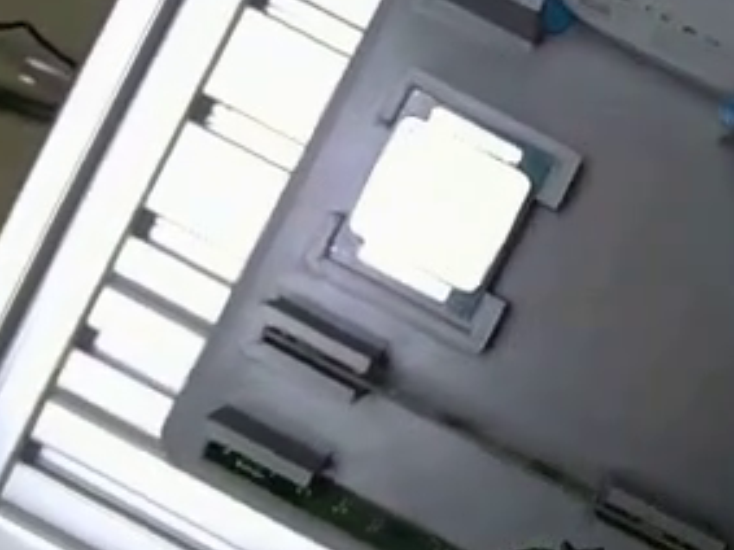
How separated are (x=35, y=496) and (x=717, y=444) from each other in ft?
0.693

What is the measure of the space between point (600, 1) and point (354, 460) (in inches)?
5.87

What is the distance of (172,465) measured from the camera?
0.325 meters

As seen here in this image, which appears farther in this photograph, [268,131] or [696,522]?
[268,131]

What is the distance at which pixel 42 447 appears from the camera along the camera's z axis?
333 mm

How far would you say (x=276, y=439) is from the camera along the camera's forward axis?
299 mm

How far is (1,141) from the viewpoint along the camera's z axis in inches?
48.69

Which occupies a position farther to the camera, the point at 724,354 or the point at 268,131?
the point at 268,131

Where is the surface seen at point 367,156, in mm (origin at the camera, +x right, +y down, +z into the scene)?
(1, -35, 305)

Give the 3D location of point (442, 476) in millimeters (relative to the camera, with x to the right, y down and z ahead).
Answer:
(23, 60, 302)

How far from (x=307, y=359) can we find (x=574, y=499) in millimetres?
88

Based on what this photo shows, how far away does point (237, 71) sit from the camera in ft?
1.052

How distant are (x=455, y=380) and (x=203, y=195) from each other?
9.6 centimetres

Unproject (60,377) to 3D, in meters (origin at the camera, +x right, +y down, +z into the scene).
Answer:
(-0.095, 0.032, 0.330)

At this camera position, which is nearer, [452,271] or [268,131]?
[452,271]

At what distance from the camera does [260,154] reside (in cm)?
32.2

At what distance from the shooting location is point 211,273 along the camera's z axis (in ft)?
1.063

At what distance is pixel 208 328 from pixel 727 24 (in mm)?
178

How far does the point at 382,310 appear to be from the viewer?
0.996 feet

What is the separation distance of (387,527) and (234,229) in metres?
0.102

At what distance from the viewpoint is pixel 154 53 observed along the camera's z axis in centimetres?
33.0
